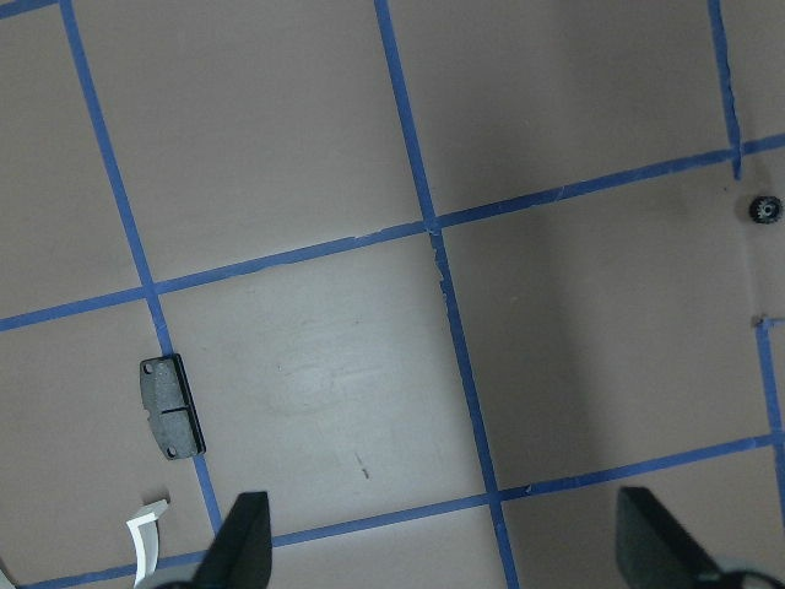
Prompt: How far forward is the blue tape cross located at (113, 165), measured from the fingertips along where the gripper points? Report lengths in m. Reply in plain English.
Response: The blue tape cross located at (113, 165) lies ahead of the gripper tips, along the gripper axis, by 0.312 m.

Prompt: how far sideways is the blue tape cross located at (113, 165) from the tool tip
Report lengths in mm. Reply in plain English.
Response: To line the gripper up with the blue tape cross located at (113, 165), it needs to move 242 mm to the left.

